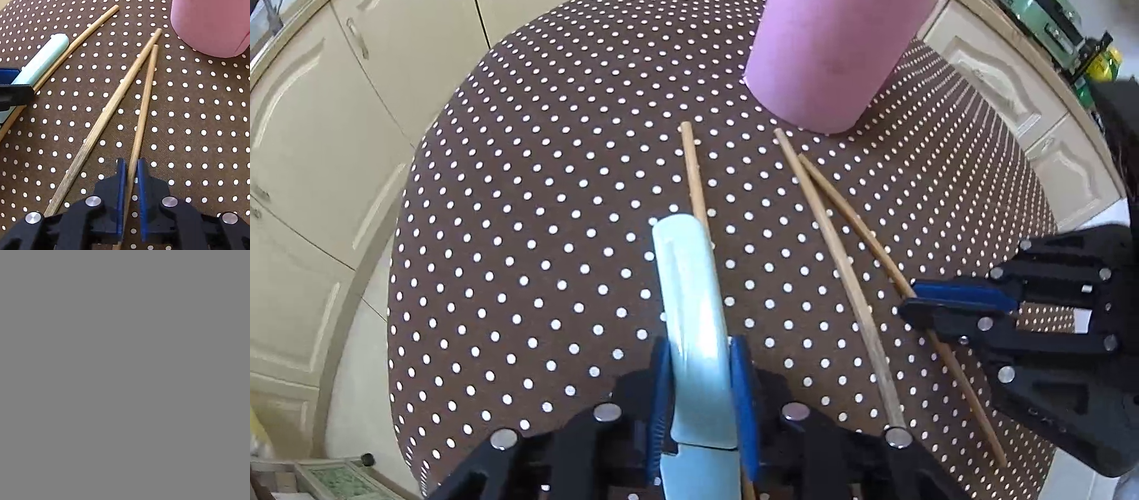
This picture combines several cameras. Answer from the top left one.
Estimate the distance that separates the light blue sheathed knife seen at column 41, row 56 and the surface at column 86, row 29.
4.8 centimeters
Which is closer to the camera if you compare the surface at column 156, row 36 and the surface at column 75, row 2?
The surface at column 156, row 36
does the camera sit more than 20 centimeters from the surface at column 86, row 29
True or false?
False
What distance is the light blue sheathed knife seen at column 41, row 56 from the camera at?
15.2 centimeters
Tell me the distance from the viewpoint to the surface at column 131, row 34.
15.9 centimeters
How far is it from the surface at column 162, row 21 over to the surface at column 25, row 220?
18.3 centimeters
